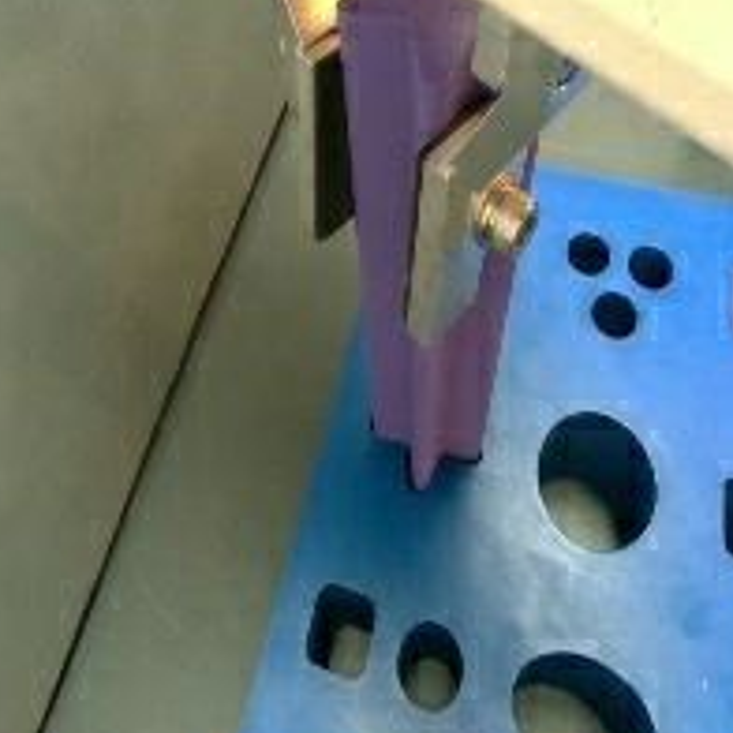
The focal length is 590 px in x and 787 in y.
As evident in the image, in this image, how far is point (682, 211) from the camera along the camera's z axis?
0.27m

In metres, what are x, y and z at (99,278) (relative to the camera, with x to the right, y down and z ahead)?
(-0.132, -0.033, 0.285)

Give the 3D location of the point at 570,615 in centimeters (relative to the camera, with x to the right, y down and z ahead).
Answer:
(7.1, 6.5, 20.5)

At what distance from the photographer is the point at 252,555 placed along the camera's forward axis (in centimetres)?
27.3

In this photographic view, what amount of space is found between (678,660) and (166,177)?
0.29m

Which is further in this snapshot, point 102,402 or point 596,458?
point 102,402

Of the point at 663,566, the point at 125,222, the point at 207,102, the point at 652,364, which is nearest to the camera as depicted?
the point at 663,566

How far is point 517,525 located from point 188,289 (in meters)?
0.20

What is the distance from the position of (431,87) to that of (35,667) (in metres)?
0.25

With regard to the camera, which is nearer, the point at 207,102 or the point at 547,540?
the point at 547,540

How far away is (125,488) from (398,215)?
0.661 ft

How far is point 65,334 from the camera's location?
0.27 m

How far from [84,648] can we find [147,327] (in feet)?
0.39

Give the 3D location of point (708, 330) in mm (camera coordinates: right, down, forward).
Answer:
(141, -11, 244)

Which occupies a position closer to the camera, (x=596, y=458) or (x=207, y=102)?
(x=596, y=458)

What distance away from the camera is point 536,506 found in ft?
0.72

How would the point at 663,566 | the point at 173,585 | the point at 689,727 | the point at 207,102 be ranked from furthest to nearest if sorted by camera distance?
the point at 207,102
the point at 173,585
the point at 663,566
the point at 689,727

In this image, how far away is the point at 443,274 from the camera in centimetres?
12.7

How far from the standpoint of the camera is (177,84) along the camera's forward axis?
327 millimetres

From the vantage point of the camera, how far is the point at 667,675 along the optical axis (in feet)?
0.64

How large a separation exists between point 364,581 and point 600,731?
0.11m

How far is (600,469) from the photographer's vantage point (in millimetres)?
253

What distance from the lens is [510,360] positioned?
0.25 metres
